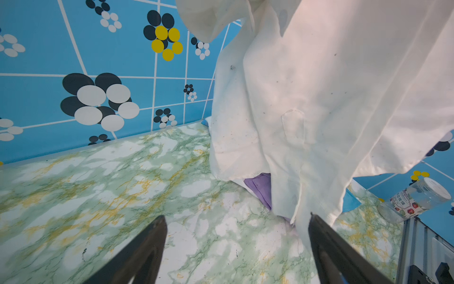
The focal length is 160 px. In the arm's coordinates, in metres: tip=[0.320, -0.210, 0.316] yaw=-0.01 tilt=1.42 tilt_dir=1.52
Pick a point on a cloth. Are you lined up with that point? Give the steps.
Cloth: at (333, 102)
Where the gripper would land if lowered straight down: below the picture
Error right in the picture ≈ 0.127 m
Error up in the picture ≈ 0.146 m
Picture right, in the arm's axes = (cos(yaw), sin(yaw)) = (cos(-0.01), sin(-0.01)) = (1.000, -0.010)
Picture up, in the arm's axes = (-sin(yaw), cos(yaw)) = (0.010, 1.000)
Move = error right * picture right + error up * picture up = 0.127 * (1.000, -0.010) + 0.146 * (0.010, 1.000) = (0.128, 0.145) m
New position = tip + move = (0.320, -0.210) + (0.128, 0.145) = (0.448, -0.065) m
Length of the move = sqrt(0.128^2 + 0.145^2) = 0.193 m
Lined up (within 0.02 m)? 0.193 >= 0.02, so no
